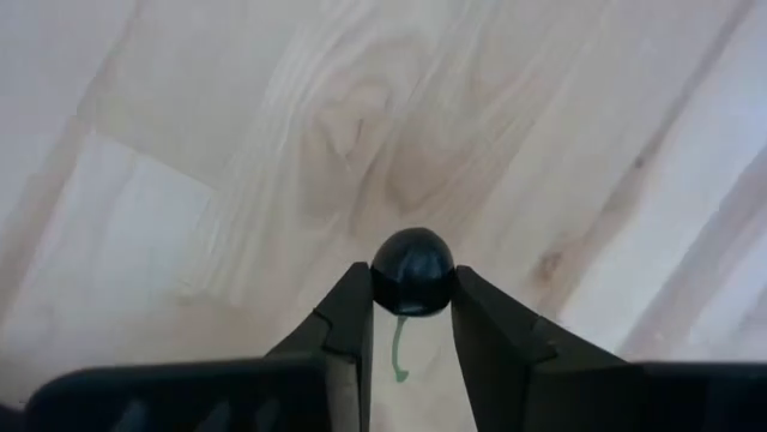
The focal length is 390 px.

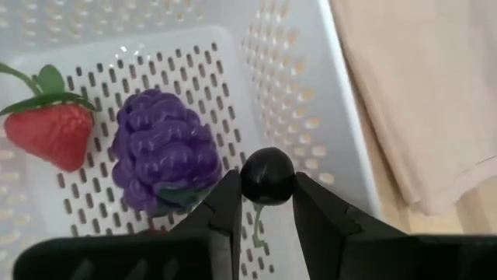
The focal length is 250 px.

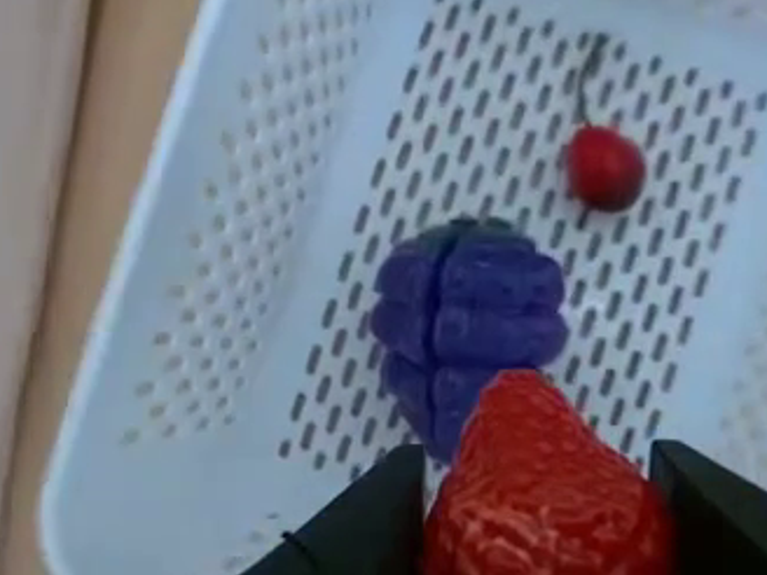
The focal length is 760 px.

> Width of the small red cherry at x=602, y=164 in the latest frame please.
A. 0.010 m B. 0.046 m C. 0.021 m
C.
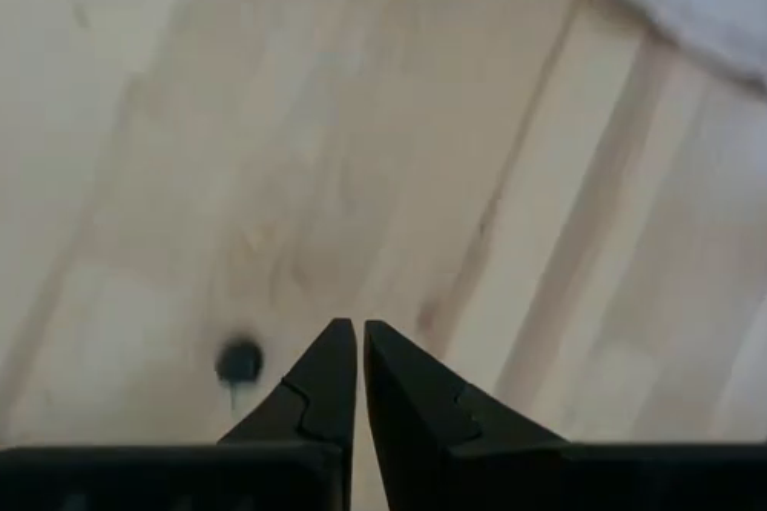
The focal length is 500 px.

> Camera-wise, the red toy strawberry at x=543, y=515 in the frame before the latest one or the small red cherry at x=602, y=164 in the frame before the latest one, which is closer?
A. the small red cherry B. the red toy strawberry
B.
